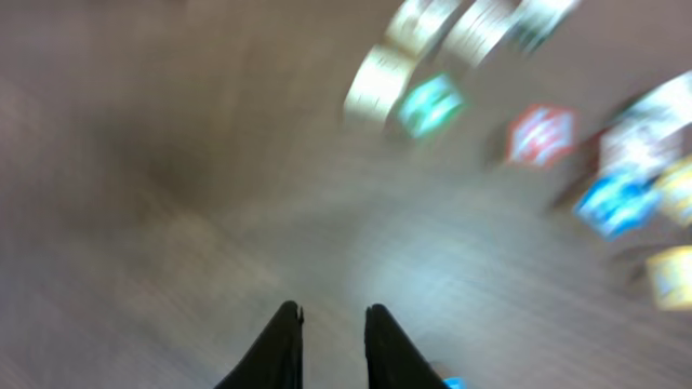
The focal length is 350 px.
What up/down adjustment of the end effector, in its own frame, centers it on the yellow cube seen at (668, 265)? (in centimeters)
down: 5.1
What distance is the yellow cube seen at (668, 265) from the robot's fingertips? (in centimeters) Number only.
21.7
